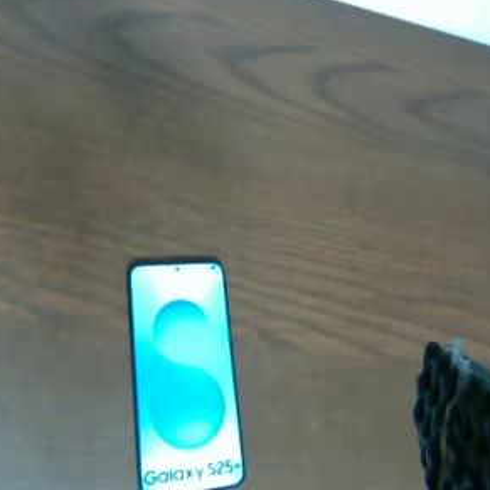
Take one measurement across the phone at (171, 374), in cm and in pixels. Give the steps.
True size ~ 7.4 cm
Edges: (134, 377), (235, 371)
Apparent size = sqrt((235 - 134)**2 + (377 - 371)**2) = 101 px
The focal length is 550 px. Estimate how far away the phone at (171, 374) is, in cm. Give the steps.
Depth = focal length * true size / apparent size = 550 * 7.4 / 101 = 40.3 cm
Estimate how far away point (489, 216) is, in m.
0.528
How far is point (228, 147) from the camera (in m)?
0.469
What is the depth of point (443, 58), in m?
0.580
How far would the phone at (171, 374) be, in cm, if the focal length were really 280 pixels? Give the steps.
Depth = focal length * true size / apparent size = 280 * 7.4 / 101 = 20.5 cm
